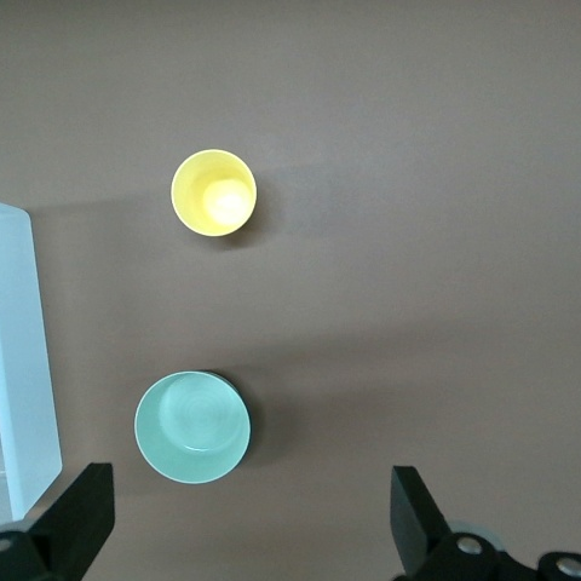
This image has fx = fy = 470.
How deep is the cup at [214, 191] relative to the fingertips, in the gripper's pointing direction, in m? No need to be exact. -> about 0.33 m
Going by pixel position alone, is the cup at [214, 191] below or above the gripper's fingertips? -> above
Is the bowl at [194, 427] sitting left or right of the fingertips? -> left
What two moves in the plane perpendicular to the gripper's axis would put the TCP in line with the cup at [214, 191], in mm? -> left by 62 mm; up by 140 mm
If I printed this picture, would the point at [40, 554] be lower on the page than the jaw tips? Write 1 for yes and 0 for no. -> 1
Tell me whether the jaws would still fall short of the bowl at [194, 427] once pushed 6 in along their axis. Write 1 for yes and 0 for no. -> 1
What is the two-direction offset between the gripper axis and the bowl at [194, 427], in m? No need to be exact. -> left by 0.09 m; down by 0.12 m
